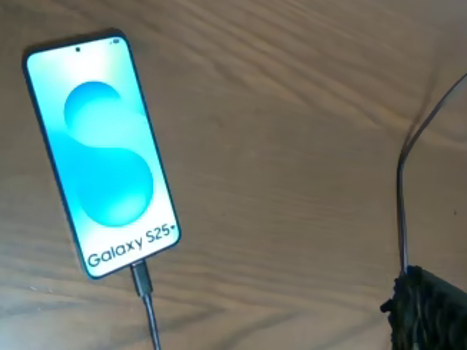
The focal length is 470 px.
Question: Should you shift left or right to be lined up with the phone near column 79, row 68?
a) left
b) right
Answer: a

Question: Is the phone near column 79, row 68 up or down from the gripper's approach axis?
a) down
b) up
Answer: a

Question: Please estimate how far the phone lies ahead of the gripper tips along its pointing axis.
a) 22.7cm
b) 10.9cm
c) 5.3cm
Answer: a

